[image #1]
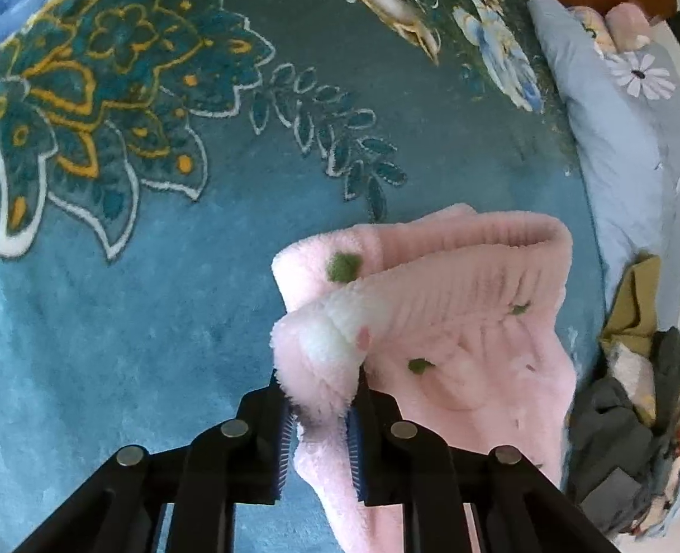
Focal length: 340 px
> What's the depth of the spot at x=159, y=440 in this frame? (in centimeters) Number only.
10.3
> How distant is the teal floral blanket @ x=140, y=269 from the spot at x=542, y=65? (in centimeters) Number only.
64.3
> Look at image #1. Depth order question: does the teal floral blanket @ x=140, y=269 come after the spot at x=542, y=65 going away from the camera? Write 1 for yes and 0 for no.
0
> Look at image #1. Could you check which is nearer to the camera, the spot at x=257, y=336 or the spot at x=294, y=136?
spot at x=257, y=336
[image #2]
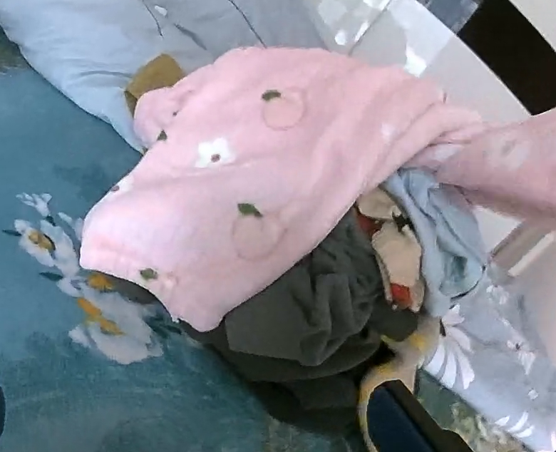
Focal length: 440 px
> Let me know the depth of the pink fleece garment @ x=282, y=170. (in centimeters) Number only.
30.3
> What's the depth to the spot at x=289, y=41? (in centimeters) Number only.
92.6
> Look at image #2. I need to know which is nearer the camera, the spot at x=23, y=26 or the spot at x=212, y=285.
spot at x=212, y=285
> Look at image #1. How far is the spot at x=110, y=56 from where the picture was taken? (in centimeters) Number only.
9.9
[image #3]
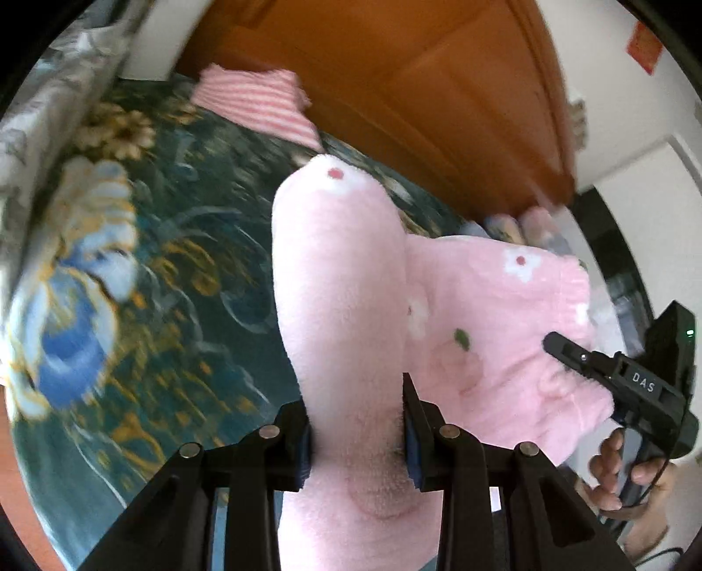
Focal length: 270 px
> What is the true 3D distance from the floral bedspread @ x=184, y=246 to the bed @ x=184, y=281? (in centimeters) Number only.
3.0
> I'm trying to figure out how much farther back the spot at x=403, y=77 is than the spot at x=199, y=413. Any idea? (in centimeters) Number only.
21.4
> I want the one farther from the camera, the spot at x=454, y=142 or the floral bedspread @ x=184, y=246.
spot at x=454, y=142
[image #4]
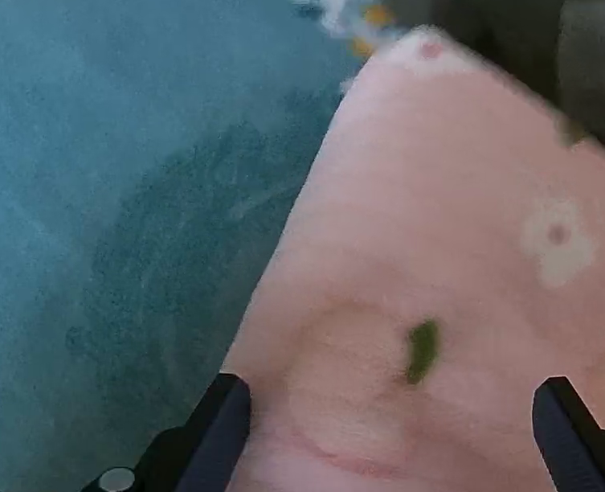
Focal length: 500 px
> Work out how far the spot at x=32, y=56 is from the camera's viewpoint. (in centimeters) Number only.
20.8
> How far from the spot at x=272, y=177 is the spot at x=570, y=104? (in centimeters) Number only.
15.9
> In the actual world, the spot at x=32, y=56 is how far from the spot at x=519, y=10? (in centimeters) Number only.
25.7
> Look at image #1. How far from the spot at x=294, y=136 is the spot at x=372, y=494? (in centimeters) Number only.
14.4
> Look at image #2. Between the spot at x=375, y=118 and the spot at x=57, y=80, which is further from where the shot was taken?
spot at x=57, y=80
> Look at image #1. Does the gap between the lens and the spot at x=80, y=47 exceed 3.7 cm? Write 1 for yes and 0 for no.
1
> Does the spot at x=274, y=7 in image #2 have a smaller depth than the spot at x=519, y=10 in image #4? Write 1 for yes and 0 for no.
0
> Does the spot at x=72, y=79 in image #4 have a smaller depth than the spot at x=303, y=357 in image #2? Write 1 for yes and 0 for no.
1
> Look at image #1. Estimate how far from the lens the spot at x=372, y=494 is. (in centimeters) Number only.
6.4
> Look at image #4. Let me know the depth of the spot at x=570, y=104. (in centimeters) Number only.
22.6
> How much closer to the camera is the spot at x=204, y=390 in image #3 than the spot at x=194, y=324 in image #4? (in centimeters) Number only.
4.1
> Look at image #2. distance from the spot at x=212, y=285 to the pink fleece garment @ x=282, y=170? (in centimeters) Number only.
9.3
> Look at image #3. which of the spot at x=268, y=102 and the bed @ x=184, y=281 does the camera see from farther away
spot at x=268, y=102
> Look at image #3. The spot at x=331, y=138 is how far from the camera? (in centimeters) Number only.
41.5
